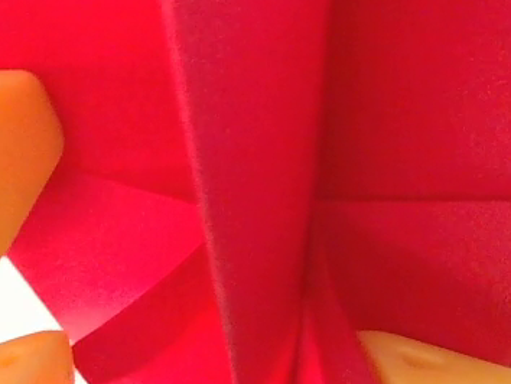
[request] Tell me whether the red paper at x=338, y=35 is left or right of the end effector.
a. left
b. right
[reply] b
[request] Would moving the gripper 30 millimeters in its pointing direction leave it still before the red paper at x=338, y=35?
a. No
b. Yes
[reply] a
